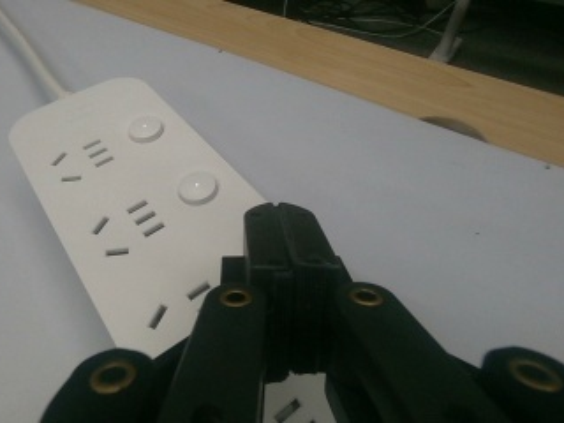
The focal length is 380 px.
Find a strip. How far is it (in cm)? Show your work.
Pixel: (124, 212)
Opposite edges: (65, 248), (228, 163)
Apparent size = sqrt((228 - 65)**2 + (248 - 163)**2) = 184 px
Real size ~ 6.6 cm
Distance = focal length * real size / apparent size = 380 * 6.6 / 184 = 13.6 cm
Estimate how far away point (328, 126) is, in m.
0.209
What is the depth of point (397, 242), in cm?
16.3
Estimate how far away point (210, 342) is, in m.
0.060
